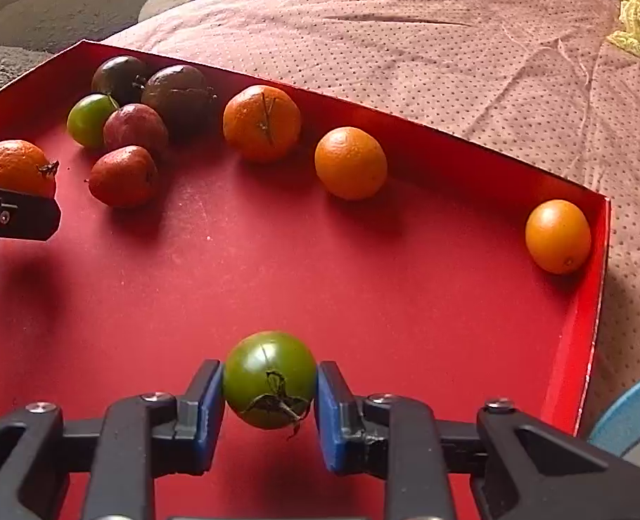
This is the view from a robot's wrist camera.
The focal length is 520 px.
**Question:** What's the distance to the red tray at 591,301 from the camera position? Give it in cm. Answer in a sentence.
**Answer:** Relative to the camera, the red tray at 591,301 sits at a depth of 18.5 cm.

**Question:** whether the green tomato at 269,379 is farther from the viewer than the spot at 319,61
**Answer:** No.

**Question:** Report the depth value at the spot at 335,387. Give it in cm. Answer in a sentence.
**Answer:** The distance from the camera to the spot at 335,387 is 11.8 cm.

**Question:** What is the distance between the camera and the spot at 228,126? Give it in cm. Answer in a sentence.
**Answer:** From where the picture was taken, the spot at 228,126 is about 25.4 cm away.

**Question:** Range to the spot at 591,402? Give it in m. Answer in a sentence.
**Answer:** From the viewpoint of this photo, the spot at 591,402 is 0.185 m away.

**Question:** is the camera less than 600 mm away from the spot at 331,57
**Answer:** Yes.

